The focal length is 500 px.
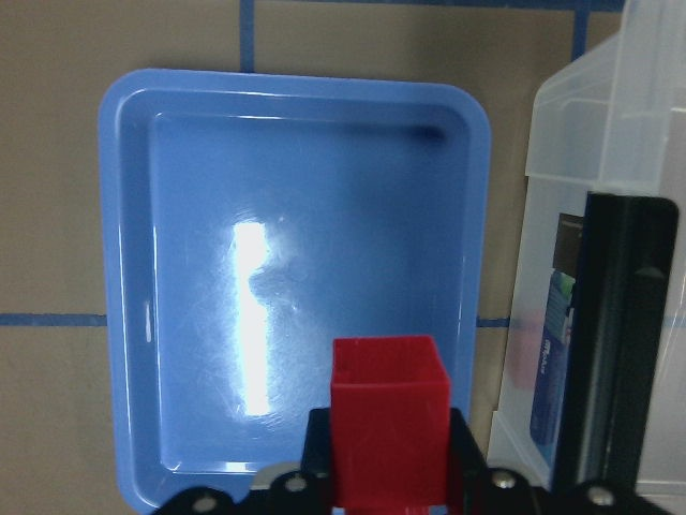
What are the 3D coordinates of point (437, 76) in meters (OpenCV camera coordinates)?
(0.066, -0.132, 0.358)

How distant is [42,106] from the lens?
35.1cm

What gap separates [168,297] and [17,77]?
0.611 feet

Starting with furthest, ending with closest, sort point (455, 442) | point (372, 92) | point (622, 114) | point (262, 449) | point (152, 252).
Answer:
point (262, 449) → point (152, 252) → point (372, 92) → point (622, 114) → point (455, 442)

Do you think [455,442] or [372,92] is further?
[372,92]

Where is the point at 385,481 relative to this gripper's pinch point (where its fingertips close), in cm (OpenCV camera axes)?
(-0.3, -0.7, -4.7)

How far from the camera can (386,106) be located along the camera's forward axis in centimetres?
34.0

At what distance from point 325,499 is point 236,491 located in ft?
1.04

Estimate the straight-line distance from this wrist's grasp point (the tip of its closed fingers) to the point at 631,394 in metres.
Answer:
0.12

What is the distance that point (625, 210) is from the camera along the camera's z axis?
0.640ft

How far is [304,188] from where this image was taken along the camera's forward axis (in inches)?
14.47

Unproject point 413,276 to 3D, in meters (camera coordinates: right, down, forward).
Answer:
(0.052, 0.013, 0.384)

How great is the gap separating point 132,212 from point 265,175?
0.317ft

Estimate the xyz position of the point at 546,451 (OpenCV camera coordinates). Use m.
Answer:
(0.123, 0.117, 0.305)

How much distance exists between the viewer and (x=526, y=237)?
1.226 feet

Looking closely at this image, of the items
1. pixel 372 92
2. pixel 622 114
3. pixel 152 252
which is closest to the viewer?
pixel 622 114

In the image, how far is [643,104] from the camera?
0.20 meters

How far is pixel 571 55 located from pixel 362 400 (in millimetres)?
333

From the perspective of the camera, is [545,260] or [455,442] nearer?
[455,442]

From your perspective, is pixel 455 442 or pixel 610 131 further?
pixel 610 131

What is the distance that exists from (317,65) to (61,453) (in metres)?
0.36

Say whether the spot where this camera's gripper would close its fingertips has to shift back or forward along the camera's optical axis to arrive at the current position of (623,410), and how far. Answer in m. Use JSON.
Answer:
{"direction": "forward", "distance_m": 0.050}

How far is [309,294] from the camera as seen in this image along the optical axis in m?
0.38

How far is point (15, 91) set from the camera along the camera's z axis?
0.35 metres

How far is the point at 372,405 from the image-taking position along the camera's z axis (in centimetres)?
13.2

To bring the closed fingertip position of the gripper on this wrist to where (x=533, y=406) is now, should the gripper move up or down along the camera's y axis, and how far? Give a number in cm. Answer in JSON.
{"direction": "down", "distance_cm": 4.1}

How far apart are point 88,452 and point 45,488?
1.95 inches
